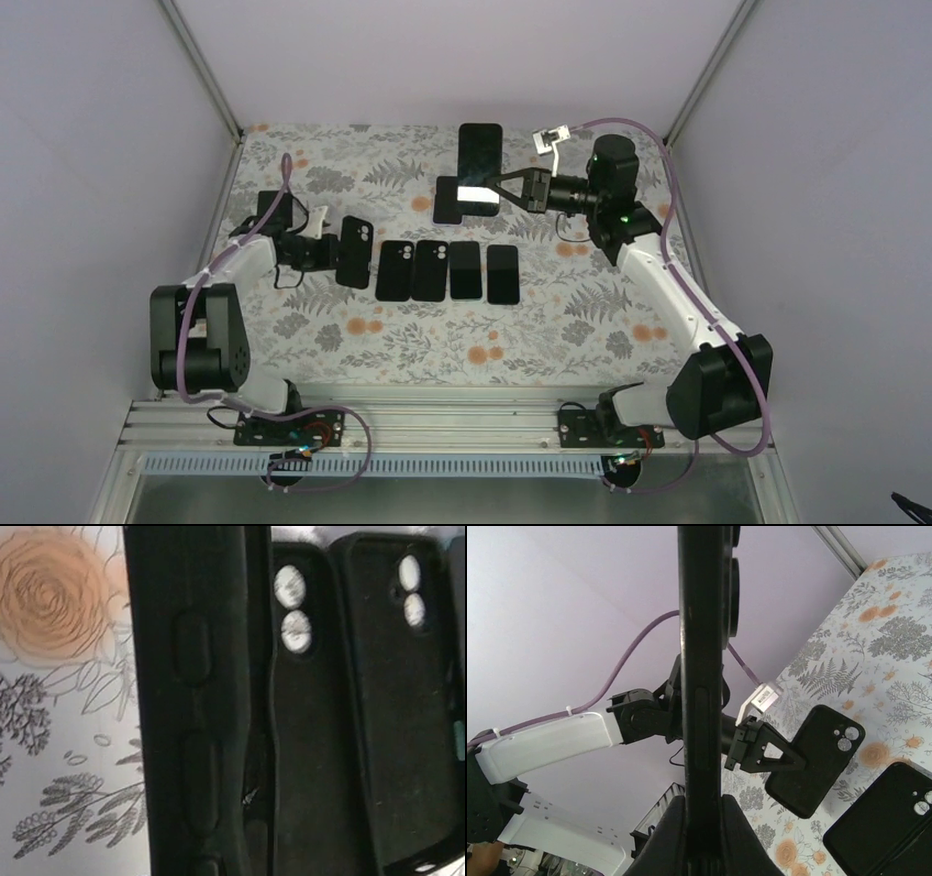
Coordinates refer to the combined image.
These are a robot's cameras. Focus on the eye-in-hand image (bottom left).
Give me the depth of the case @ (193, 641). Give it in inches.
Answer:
2.3in
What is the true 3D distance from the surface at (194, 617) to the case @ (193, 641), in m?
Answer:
0.003m
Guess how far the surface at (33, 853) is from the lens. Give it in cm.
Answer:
15.0cm
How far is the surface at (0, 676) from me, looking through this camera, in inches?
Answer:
5.8in
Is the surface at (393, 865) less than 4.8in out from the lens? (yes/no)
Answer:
No
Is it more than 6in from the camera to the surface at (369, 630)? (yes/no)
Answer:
Yes
